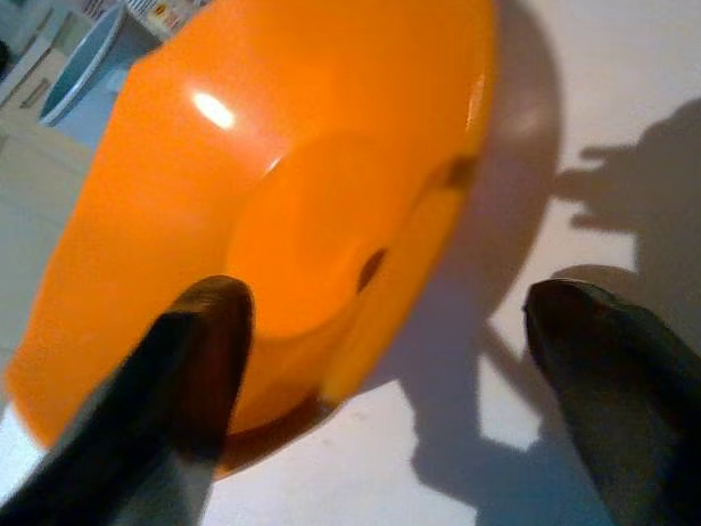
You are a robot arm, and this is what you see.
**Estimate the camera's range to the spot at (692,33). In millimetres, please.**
113 mm

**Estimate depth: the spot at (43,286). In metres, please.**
0.181 m

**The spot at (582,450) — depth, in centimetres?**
8.3 cm

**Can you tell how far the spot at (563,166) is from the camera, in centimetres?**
12.1 cm

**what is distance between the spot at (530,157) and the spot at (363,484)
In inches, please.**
3.9 in

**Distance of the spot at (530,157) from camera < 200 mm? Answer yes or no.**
yes

